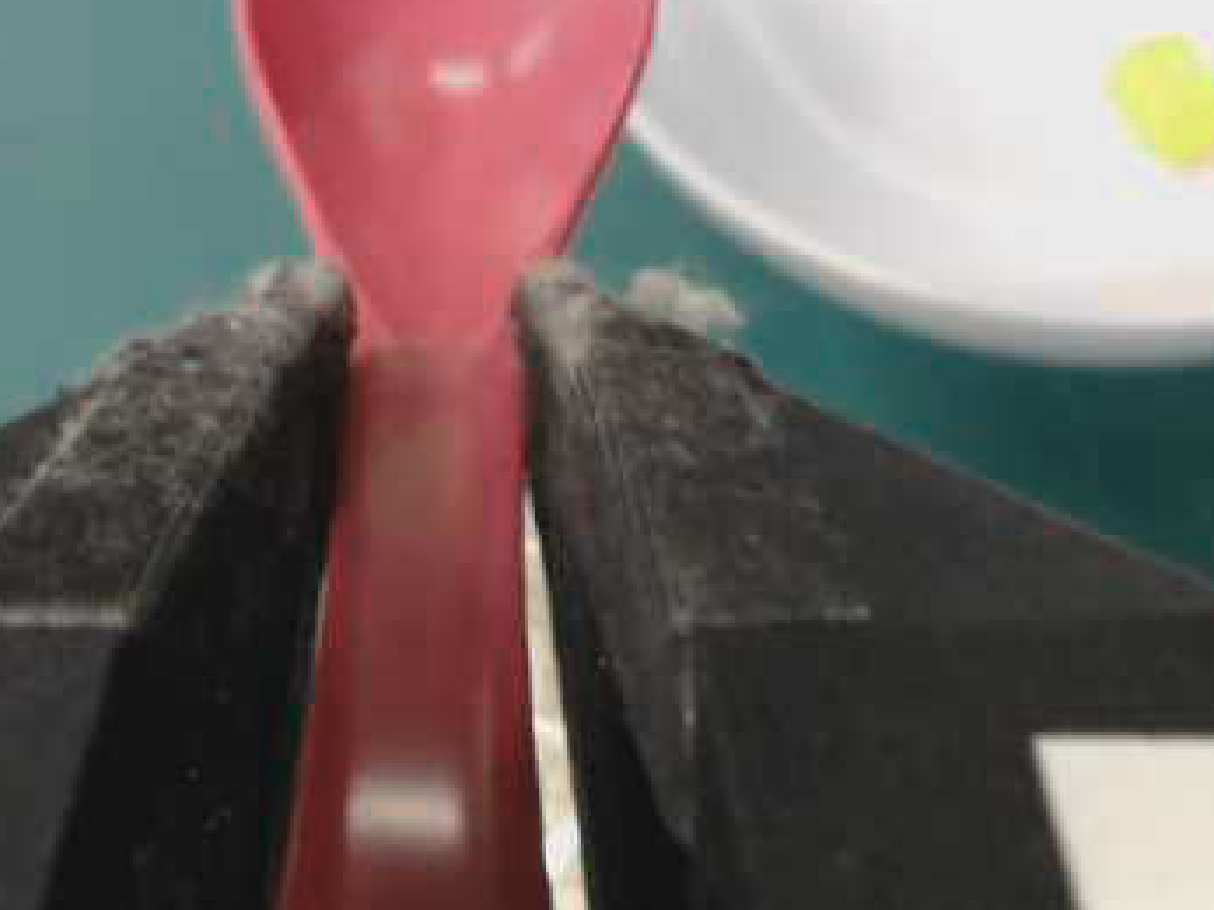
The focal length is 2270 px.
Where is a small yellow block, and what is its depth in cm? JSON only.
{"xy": [1177, 110], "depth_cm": 32.9}
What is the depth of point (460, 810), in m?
0.147
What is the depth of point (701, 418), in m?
0.119
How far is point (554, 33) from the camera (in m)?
0.193
